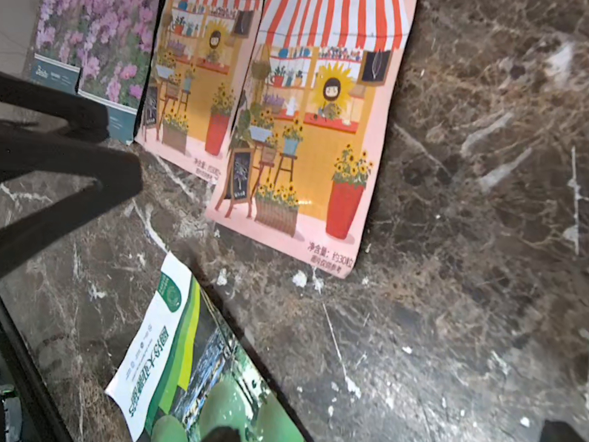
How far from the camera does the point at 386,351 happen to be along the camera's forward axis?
0.567ft

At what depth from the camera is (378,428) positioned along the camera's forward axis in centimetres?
17.2

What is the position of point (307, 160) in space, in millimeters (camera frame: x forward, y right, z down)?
(210, 9, -29)

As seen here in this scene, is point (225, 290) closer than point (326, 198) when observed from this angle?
No

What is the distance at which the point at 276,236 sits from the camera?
0.717 feet

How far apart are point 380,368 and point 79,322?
0.977ft

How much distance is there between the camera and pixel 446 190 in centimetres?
15.8

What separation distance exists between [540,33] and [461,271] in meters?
0.090

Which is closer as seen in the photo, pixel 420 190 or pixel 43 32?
pixel 420 190

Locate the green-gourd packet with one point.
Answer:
[224,419]

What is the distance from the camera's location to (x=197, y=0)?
29.6 cm

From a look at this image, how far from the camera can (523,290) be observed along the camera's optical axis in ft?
0.435

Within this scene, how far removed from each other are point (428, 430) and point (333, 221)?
0.093 metres

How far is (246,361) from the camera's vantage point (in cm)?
23.1

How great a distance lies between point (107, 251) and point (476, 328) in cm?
30.3

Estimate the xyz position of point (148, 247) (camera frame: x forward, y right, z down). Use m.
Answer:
(0.320, -0.097, 0.017)

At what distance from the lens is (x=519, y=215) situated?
0.446ft

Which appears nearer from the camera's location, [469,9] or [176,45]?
[469,9]
